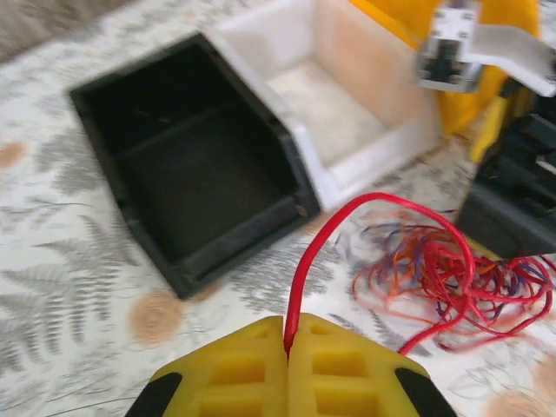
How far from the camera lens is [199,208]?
28.9 cm

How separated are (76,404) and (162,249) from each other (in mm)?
124

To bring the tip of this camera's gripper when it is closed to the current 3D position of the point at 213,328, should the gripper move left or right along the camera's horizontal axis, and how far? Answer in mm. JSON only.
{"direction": "left", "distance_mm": 51}

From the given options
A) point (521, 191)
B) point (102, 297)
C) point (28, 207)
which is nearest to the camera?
point (521, 191)

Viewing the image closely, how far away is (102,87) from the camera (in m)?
0.261

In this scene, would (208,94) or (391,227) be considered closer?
(391,227)

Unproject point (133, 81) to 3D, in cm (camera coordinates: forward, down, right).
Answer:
(27.2, -10.4, -12.0)

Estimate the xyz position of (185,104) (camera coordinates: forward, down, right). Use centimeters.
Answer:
(31.8, -9.8, -9.0)

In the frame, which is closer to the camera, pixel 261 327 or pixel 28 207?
pixel 261 327

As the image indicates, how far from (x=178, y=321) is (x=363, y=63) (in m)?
0.267

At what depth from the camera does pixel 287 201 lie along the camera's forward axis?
240 millimetres

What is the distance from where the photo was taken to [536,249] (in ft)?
0.610

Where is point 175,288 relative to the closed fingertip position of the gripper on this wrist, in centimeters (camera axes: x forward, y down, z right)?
(12.7, 1.8, -7.1)

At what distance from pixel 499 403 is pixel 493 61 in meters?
0.208

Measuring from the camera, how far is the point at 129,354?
24.0 centimetres

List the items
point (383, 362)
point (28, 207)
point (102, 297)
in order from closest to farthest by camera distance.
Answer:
point (383, 362) → point (102, 297) → point (28, 207)

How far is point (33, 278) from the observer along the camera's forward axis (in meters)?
0.272

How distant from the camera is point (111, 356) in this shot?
24.0 cm

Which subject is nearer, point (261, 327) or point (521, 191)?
point (261, 327)

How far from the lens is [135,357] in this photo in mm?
239

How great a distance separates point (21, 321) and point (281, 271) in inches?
8.00

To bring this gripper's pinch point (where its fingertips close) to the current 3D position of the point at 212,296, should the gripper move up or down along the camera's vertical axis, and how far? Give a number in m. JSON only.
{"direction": "down", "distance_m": 0.032}

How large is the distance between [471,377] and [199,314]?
191mm

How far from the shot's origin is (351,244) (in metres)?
0.269

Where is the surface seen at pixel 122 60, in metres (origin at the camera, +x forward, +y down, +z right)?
(0.394, -0.175, -0.186)

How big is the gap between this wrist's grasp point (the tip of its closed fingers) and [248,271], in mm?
173

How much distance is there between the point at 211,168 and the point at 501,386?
27.1cm
